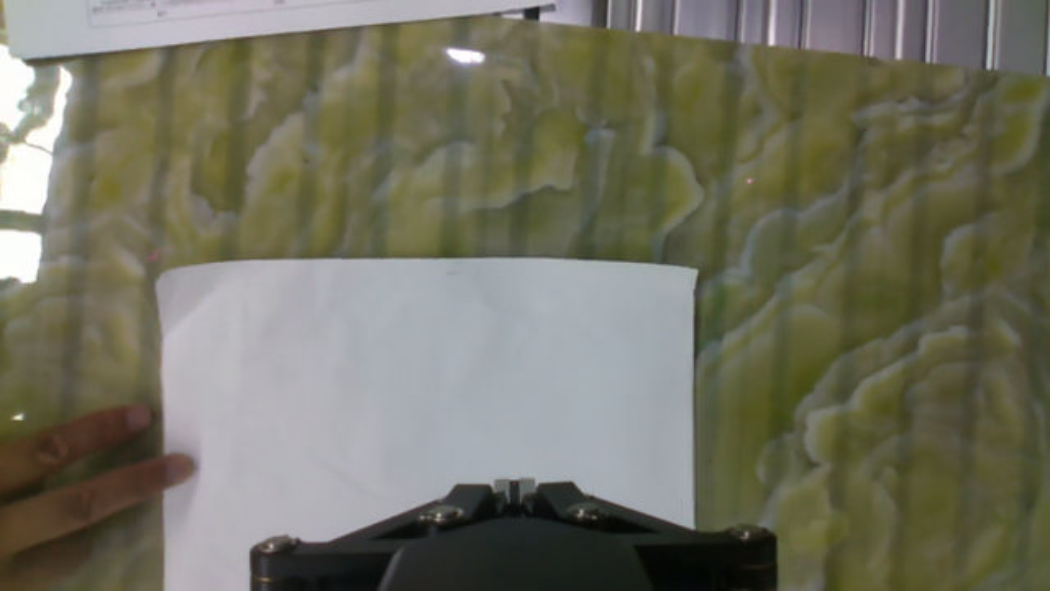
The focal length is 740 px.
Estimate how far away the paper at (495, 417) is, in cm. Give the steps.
Real size: about 29.6 cm
Edge pixels: (165, 427), (691, 412)
Size in pixels = sqrt((691 - 165)^2 + (427 - 412)^2) = 526 px
Depth = focal length * real size / size in pixels = 740 * 29.6 / 526 = 41.6 cm
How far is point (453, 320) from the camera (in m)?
0.421
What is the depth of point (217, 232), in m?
0.413
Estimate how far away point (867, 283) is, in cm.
44.5
